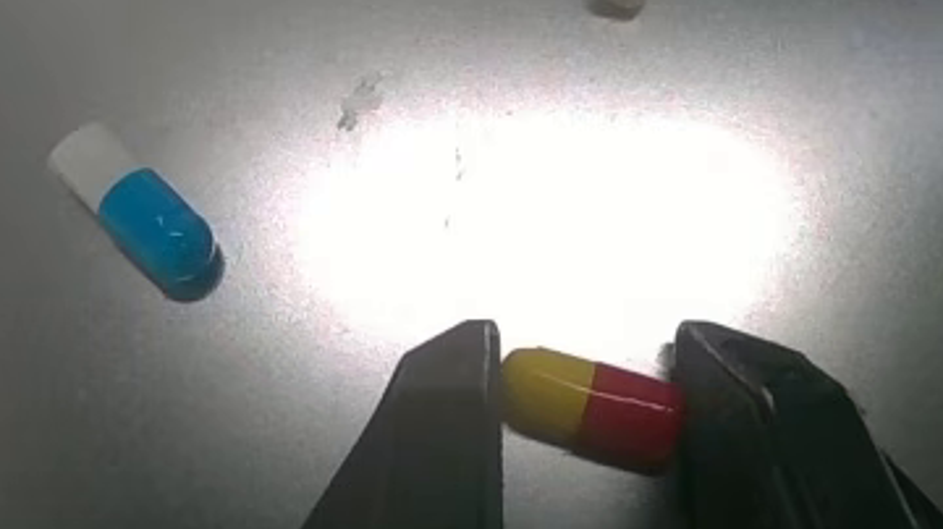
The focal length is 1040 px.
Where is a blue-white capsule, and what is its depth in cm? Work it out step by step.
Position in the image: (134, 202)
Endpoints: (66, 138), (214, 286)
Size in the image = sqrt((214 - 66)^2 + (286 - 138)^2) = 209 px
True size: about 2.3 cm
Distance from the camera = focal length * true size / size in the image = 1040 * 2.3 / 209 = 11.4 cm
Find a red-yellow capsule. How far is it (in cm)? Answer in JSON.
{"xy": [616, 415], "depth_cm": 9.9}
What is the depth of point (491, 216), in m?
0.112
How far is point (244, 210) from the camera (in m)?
0.112
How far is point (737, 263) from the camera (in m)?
0.110
